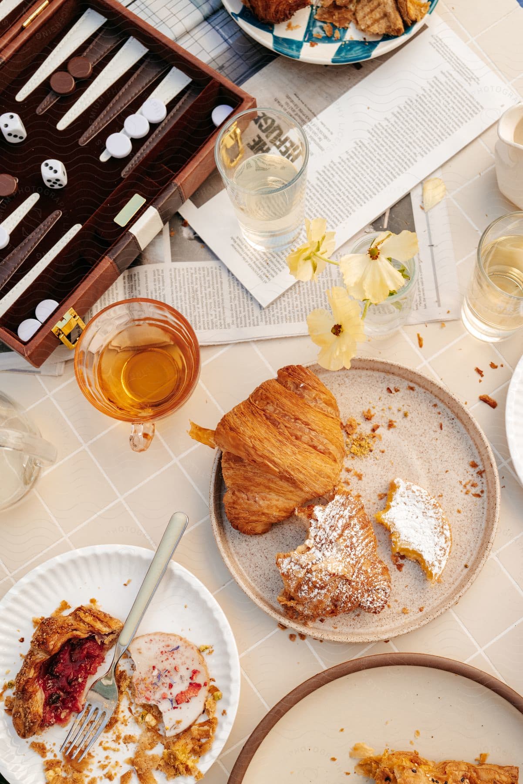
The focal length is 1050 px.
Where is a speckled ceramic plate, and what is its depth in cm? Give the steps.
Pixel: (398, 453)
Edge pixels: (285, 625), (462, 406)
Size in the image = sqrt((462 - 285)**2 + (625 - 406)**2) = 282 px
Actual size ~ 19.5 cm
Distance from the camera = focal length * actual size / size in the image = 1050 * 19.5 / 282 = 72.6 cm
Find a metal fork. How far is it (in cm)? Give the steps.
Pixel: (106, 684)
Edge pixels: (71, 759), (182, 512)
Size in the image = sqrt((182 - 71)**2 + (759 - 512)**2) = 271 px
Actual size ~ 18.3 cm
Distance from the camera = focal length * actual size / size in the image = 1050 * 18.3 / 271 = 70.9 cm
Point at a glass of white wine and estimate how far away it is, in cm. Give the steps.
Pixel: (265, 176)
Edge pixels: (255, 108), (274, 249)
Size in the image = sqrt((274 - 255)**2 + (249 - 108)**2) = 142 px
Actual size ~ 10.3 cm
Distance from the camera = focal length * actual size / size in the image = 1050 * 10.3 / 142 = 76.2 cm
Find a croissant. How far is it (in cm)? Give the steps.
Pixel: (278, 449)
Edge pixels: (239, 529), (313, 374)
Size in the image = sqrt((313 - 239)**2 + (529 - 374)**2) = 172 px
Actual size ~ 11.4 cm
Distance from the camera = focal length * actual size / size in the image = 1050 * 11.4 / 172 = 69.6 cm
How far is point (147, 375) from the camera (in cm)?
75.2
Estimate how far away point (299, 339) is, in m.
0.761
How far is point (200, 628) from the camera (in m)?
0.717
